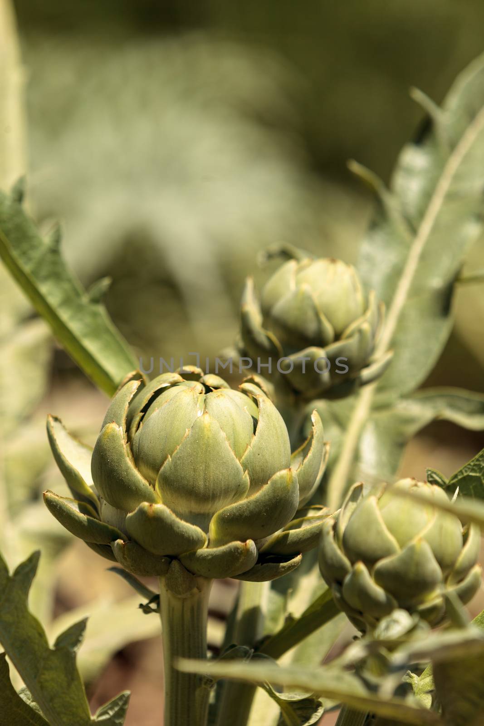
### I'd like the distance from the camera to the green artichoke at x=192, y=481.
About 44.9 cm.

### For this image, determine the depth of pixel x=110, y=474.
It's roughly 45.3 cm from the lens.

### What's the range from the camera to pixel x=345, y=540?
Estimated at 44.8 cm.

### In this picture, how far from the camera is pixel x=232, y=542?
About 45.4 cm.

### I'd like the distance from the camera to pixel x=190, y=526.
Maybe 44.7 cm.

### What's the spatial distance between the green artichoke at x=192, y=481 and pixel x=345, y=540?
Approximately 5.9 cm.

